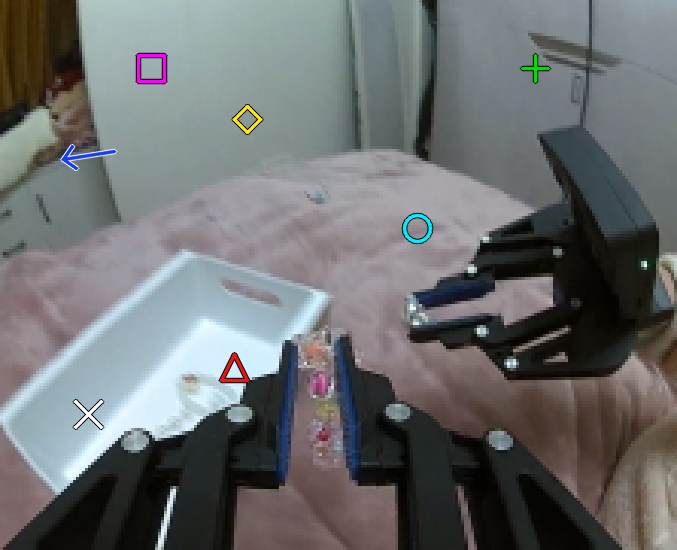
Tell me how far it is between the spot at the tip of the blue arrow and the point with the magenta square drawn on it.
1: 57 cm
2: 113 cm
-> 1: 57 cm
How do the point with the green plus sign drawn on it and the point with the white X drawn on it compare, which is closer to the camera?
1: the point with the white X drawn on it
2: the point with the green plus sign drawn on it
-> 1: the point with the white X drawn on it
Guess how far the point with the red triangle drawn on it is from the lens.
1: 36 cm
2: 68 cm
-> 1: 36 cm
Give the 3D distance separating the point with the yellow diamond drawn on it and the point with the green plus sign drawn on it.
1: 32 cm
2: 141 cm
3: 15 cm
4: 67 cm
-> 2: 141 cm
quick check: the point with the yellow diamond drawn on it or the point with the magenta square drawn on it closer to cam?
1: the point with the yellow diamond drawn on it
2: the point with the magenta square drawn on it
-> 2: the point with the magenta square drawn on it
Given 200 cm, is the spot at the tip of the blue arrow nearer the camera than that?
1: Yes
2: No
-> 1: Yes
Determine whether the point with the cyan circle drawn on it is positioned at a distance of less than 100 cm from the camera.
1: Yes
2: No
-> 1: Yes
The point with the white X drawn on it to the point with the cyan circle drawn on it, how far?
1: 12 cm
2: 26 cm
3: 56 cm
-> 3: 56 cm
